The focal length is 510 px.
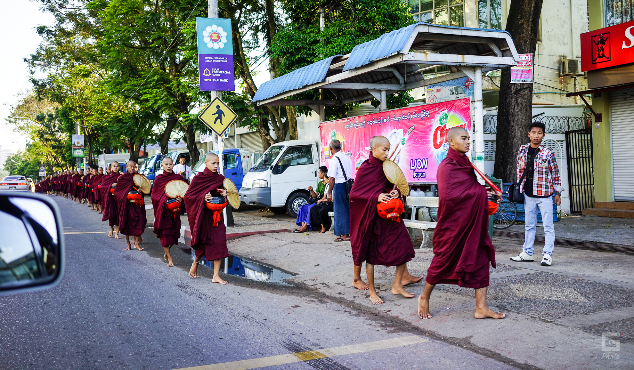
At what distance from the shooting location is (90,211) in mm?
21703

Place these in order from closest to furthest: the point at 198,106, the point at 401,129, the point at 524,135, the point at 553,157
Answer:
the point at 553,157 < the point at 401,129 < the point at 524,135 < the point at 198,106

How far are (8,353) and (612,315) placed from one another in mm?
5302

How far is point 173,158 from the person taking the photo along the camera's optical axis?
84.0 ft

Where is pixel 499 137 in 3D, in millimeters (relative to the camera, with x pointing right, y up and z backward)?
(4535, 1191, -12734)

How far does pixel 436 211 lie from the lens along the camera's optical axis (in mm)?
9305

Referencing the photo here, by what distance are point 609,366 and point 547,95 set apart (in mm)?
17145

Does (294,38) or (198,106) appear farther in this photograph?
(198,106)

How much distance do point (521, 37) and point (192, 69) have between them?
47.0 ft

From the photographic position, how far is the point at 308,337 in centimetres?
470

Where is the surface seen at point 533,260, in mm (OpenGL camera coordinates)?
(3053, -1060, -7227)

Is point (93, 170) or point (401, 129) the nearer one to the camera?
point (401, 129)

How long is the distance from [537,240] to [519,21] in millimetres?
5760

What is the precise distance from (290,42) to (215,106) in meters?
4.91

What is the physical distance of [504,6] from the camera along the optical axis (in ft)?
59.2

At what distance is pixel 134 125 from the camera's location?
84.8ft

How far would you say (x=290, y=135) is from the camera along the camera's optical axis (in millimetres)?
18516

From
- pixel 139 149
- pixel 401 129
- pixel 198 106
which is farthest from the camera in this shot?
pixel 139 149

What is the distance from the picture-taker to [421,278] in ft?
20.6

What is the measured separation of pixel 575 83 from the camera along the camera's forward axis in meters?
19.4

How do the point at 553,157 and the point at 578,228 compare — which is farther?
the point at 578,228

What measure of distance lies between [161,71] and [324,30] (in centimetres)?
1200

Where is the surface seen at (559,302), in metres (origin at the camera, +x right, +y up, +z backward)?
(2.45, -1.19, -5.16)
